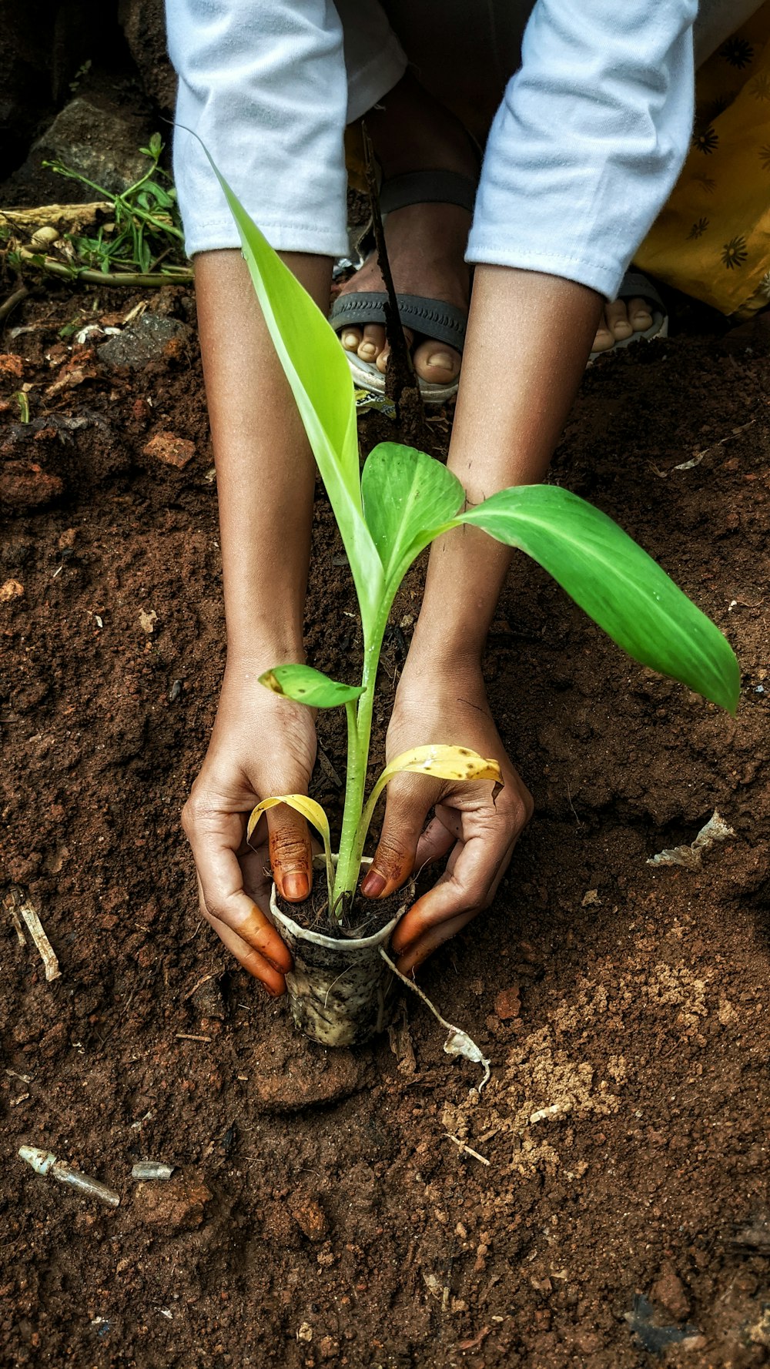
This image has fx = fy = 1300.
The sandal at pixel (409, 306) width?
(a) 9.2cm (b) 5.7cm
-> a
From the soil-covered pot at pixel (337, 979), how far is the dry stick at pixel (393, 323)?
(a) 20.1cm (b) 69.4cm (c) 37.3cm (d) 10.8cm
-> c
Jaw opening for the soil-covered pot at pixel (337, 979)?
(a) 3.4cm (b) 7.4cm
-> b
